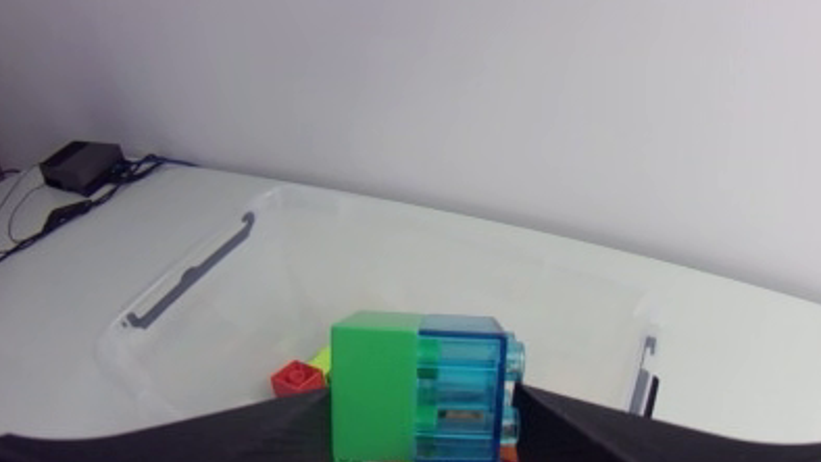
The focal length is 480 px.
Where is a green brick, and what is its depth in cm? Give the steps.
Location: (374, 338)
Endpoints: (331, 384), (414, 388)
Size in pixels = sqrt((414 - 331)^2 + (388 - 384)^2) = 83 px
Actual size: about 2.2 cm
Depth = focal length * actual size / size in pixels = 480 * 2.2 / 83 = 12.7 cm
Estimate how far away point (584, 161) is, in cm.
50.7
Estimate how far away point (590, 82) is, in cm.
44.5
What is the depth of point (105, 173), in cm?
76.1
